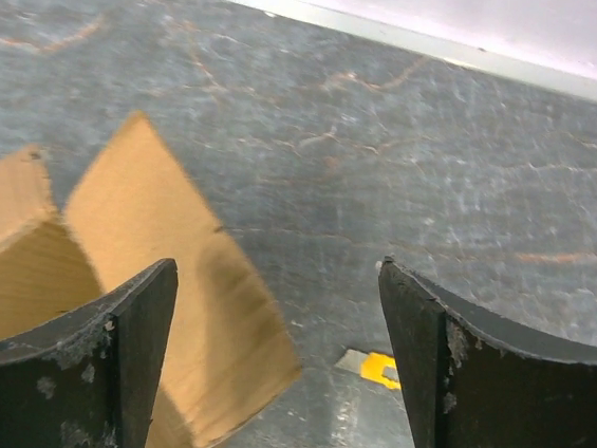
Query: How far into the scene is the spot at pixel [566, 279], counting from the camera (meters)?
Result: 0.365
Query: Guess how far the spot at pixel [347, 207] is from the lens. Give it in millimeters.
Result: 383
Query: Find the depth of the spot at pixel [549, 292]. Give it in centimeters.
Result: 36.3
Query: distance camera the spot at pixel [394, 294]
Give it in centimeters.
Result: 13.3
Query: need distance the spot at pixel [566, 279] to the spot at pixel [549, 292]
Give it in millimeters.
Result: 19
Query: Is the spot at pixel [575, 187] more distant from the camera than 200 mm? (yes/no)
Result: yes
